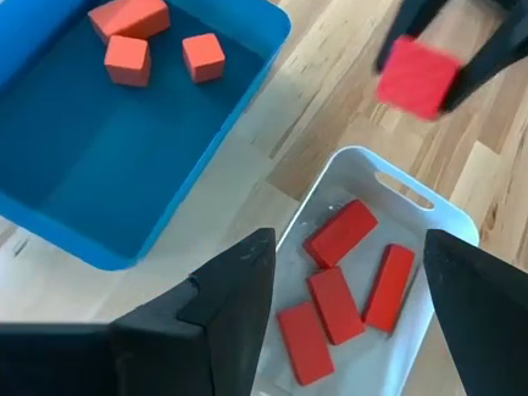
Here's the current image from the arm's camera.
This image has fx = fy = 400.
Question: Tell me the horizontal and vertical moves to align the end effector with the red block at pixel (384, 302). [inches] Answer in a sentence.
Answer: Shift 1.8 inches right and 6.5 inches down.

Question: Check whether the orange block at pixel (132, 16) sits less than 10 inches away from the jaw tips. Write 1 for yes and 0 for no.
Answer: 0

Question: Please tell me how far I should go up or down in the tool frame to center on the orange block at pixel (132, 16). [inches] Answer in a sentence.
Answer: Move 2.9 inches up.

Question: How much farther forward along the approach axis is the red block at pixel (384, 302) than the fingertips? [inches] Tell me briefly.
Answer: Still 7.6 inches.

